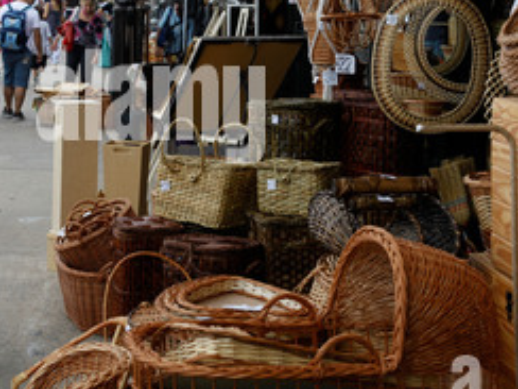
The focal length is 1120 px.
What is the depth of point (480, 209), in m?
4.908
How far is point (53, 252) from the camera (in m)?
7.305
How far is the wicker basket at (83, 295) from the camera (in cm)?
592.2
